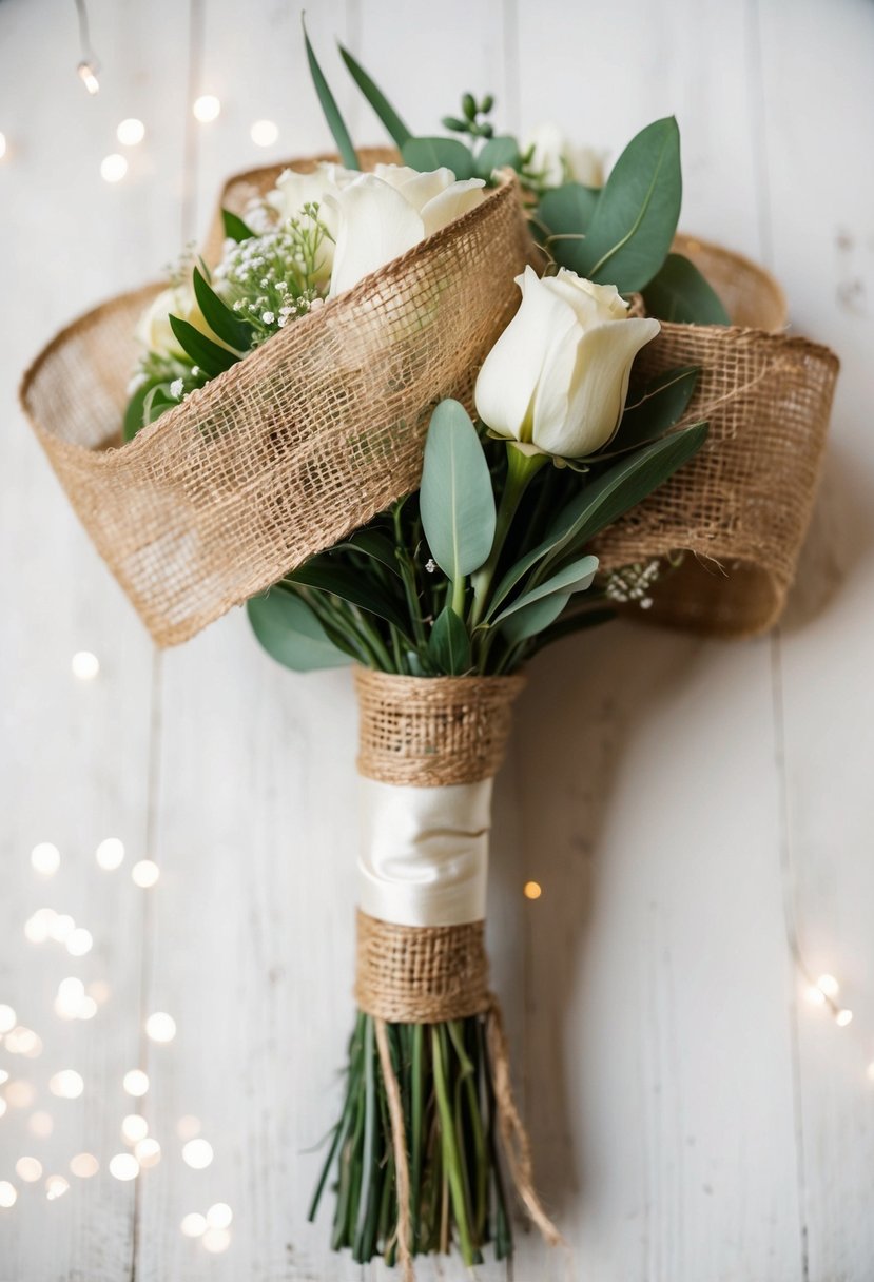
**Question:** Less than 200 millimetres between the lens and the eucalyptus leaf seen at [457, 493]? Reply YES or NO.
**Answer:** NO.

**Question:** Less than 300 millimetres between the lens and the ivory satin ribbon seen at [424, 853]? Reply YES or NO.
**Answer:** NO.

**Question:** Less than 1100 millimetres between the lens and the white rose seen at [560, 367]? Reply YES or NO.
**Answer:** YES.

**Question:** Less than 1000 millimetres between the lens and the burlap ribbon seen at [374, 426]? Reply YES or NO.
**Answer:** YES.

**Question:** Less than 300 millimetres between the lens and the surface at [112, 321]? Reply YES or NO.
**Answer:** NO.

